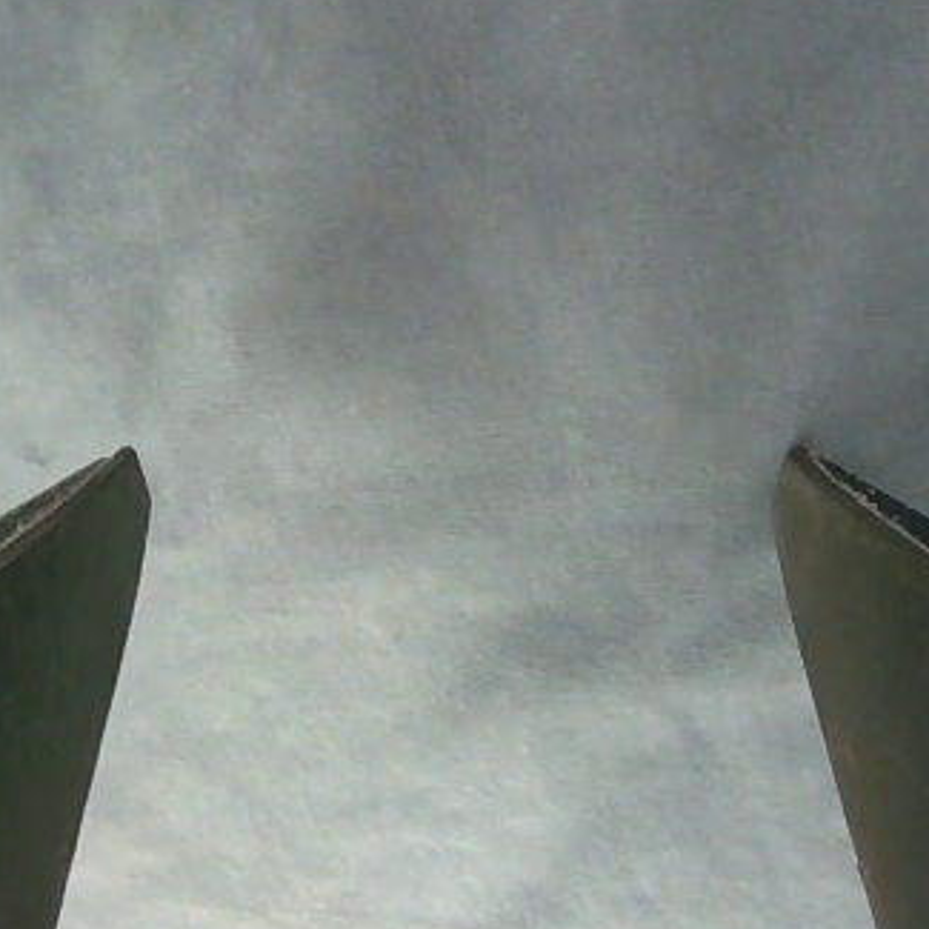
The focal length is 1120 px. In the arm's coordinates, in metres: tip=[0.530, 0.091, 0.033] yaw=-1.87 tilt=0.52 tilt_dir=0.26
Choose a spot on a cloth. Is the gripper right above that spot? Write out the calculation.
Cloth: at (450, 95)
Going straight down, the gripper lands at: (496, 417)
Error right in the picture: about -0.006 m
Error up in the picture: about 0.047 m
Picture right, in the arm's axes = (cos(yaw), sin(yaw)) = (cos(-1.87), sin(-1.87)) = (-0.295, -0.956)
Picture up, in the arm's axes = (-sin(yaw), cos(yaw)) = (0.956, -0.295)
Move = error right * picture right + error up * picture up = -0.006 * (-0.295, -0.956) + 0.047 * (0.956, -0.295) = (0.047, -0.008) m
New position = tip + move = (0.530, 0.091) + (0.047, -0.008) = (0.577, 0.083) m
Length of the move = sqrt(0.047^2 + (-0.008)^2) = 0.048 m
Lined up (within 0.02 m)? 0.048 >= 0.02, so no
